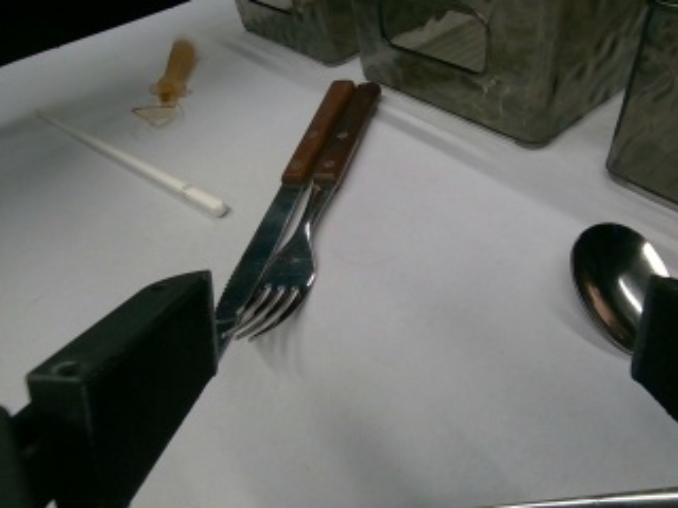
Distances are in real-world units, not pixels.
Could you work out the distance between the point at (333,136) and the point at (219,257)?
9.3 cm

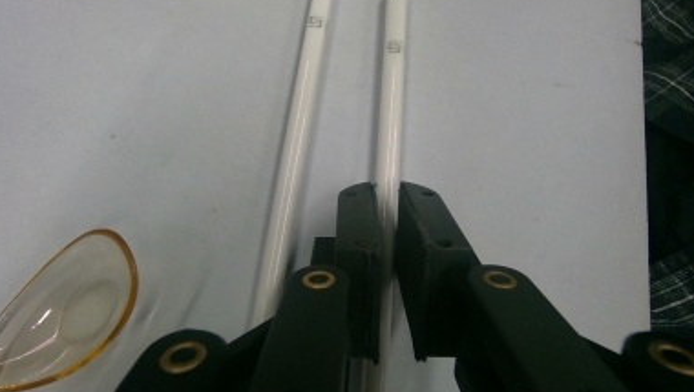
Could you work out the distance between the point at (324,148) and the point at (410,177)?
2.8 cm

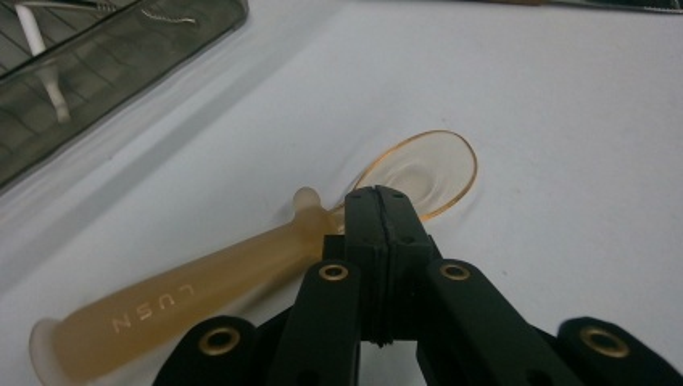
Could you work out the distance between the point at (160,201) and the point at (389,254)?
8.7 cm

